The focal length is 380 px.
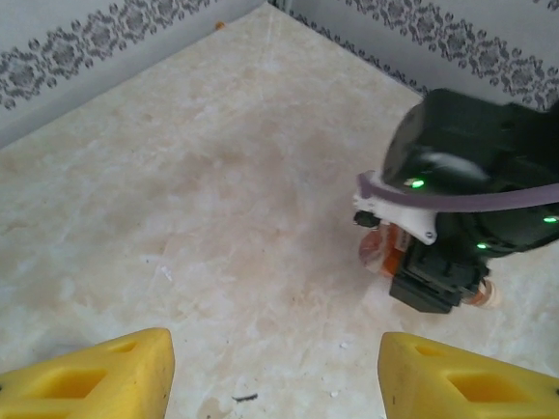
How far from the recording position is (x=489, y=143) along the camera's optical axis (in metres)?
0.214

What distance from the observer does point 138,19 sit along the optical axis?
1.826ft

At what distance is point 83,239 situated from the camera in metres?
0.438

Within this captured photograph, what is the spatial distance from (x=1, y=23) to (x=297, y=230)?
0.413 metres

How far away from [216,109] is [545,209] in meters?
0.459

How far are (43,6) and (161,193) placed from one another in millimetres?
257

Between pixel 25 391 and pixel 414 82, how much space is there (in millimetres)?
783

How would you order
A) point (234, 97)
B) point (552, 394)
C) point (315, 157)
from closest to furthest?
point (552, 394), point (315, 157), point (234, 97)

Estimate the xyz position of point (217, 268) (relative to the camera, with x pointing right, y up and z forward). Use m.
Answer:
(-0.072, -0.069, 0.444)

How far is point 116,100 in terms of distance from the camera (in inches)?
21.95

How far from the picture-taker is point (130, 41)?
0.568m

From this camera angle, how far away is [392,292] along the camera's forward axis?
360 millimetres

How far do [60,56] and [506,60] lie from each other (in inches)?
26.15

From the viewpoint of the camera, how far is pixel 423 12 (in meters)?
0.641

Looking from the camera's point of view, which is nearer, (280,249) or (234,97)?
(280,249)

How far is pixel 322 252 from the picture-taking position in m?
0.474

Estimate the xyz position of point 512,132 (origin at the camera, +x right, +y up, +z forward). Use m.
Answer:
(0.135, 0.045, 0.221)

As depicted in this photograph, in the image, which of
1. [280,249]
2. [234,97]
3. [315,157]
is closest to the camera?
[280,249]

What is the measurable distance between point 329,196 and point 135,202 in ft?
0.832

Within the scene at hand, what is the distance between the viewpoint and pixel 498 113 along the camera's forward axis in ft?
0.751

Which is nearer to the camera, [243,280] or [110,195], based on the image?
[243,280]

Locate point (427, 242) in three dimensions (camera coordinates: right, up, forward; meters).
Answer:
(0.122, -0.028, 0.316)

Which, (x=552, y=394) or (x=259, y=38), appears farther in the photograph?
(x=259, y=38)
